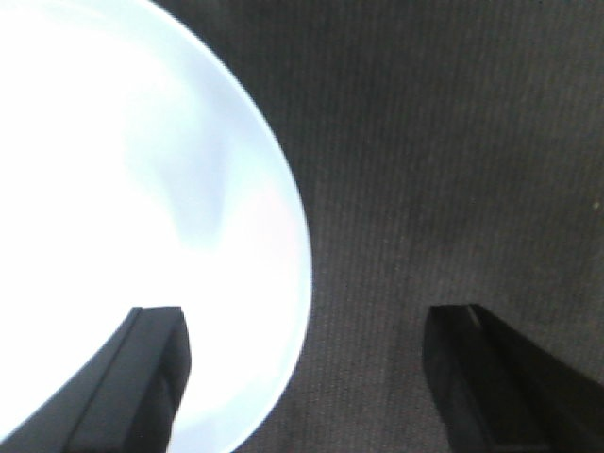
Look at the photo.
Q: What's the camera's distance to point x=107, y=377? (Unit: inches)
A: The depth is 3.4 in.
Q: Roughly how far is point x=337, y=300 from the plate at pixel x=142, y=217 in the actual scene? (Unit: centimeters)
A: About 6.7 cm, straight-line.
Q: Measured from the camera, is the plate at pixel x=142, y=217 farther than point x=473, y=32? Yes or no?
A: Yes.
